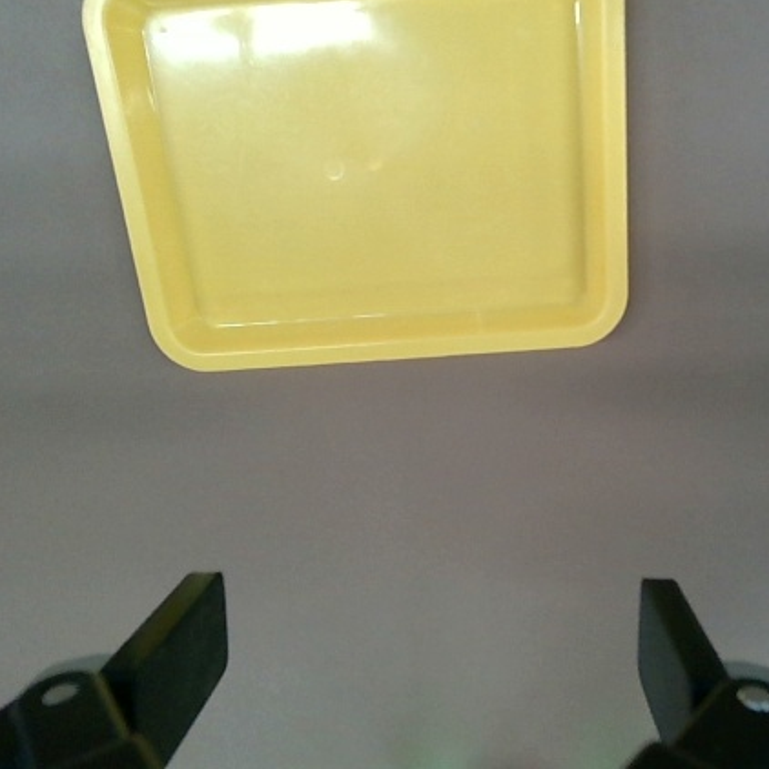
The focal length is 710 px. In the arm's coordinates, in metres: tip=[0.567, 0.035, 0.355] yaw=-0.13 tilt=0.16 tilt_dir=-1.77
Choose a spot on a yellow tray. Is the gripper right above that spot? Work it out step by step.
Yellow tray: pixel (374, 150)
Going straight down, the gripper lands at: (471, 281)
Error right in the picture: about -0.065 m
Error up in the picture: about 0.092 m
Picture right, in the arm's axes = (cos(yaw), sin(yaw)) = (cos(-0.13), sin(-0.13)) = (0.992, -0.130)
Picture up, in the arm's axes = (-sin(yaw), cos(yaw)) = (0.130, 0.992)
Move = error right * picture right + error up * picture up = -0.065 * (0.992, -0.130) + 0.092 * (0.130, 0.992) = (-0.053, 0.100) m
New position = tip + move = (0.567, 0.035) + (-0.053, 0.100) = (0.514, 0.135) m
Distance to move = sqrt((-0.053)^2 + 0.100^2) = 0.113 m
Lined up (within 0.02 m)? 0.113 >= 0.02, so no
